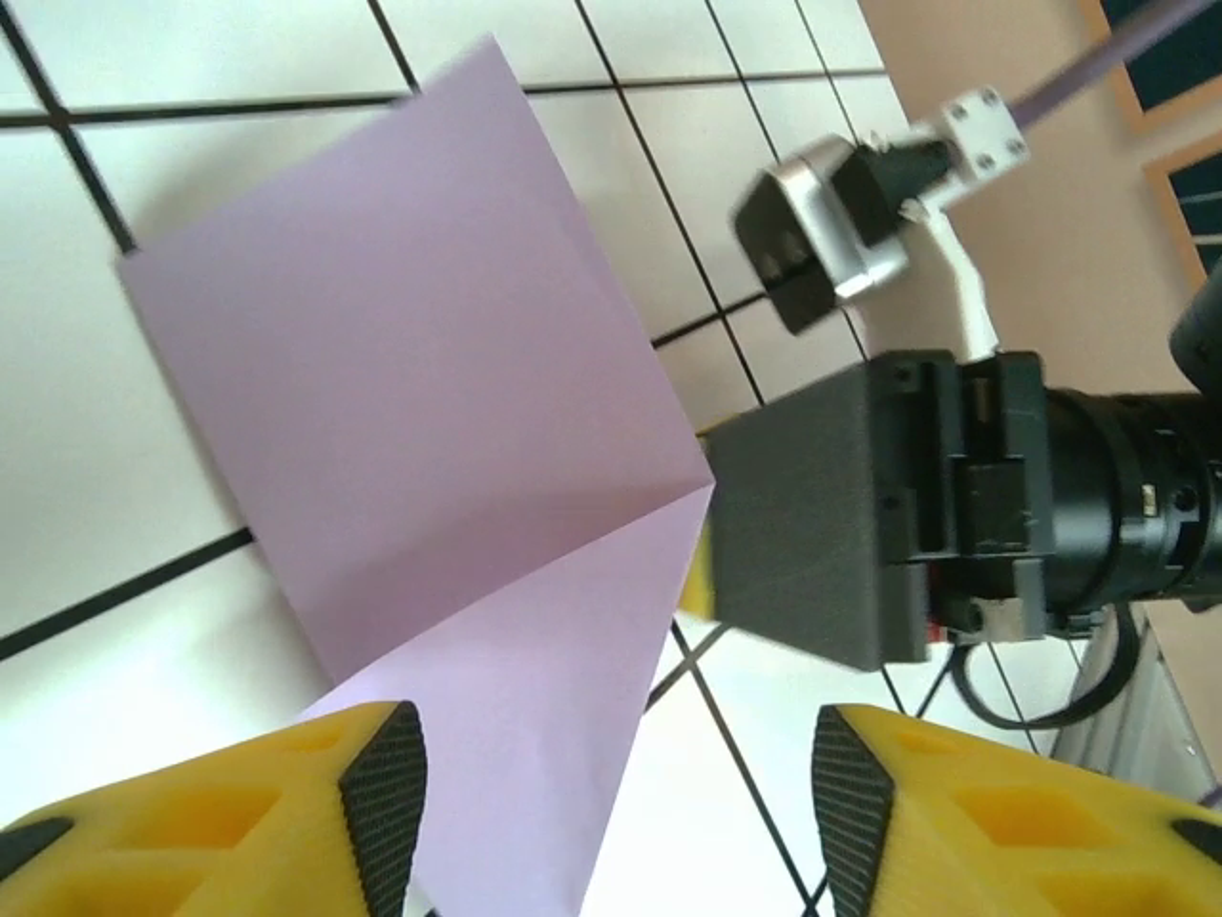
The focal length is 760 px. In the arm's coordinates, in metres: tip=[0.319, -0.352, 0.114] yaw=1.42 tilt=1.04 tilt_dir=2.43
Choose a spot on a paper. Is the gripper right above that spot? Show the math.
Paper: pixel (401, 342)
Spot straight below the gripper: (300, 737)
Offset right in the image ~ -0.005 m, after correcting for the viewing angle (in raw pixels, the point is right of the landing spot)
Offset up in the image ~ 0.080 m
Image right, in the arm's axes = (cos(yaw), sin(yaw)) = (cos(1.42), sin(1.42)) = (0.150, 0.989)
Image up, in the arm's axes = (-sin(yaw), cos(yaw)) = (-0.989, 0.150)
Move = offset right * image right + offset up * image up = -0.005 * (0.150, 0.989) + 0.080 * (-0.989, 0.150) = (-0.080, 0.007) m
Goal = tip + move = (0.319, -0.352) + (-0.080, 0.007) = (0.239, -0.345) m
Distance to move = sqrt((-0.080)**2 + 0.007**2) = 0.080 m
Lined up (within 0.02 m)? 0.080 >= 0.02, so no
